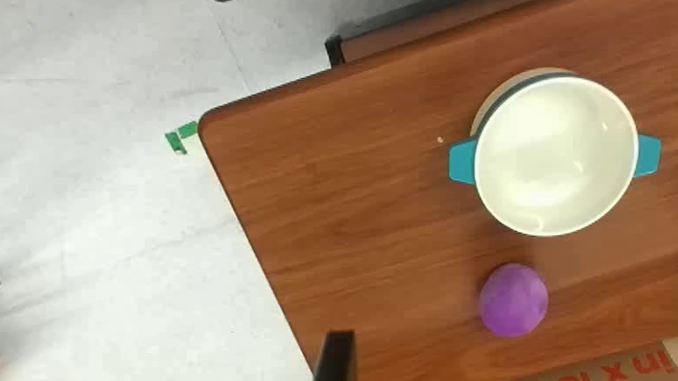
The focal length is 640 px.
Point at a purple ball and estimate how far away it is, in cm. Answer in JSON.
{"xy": [513, 292], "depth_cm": 58.4}
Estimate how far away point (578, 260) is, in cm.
61.3
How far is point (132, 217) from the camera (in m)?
1.323
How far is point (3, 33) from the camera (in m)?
1.134
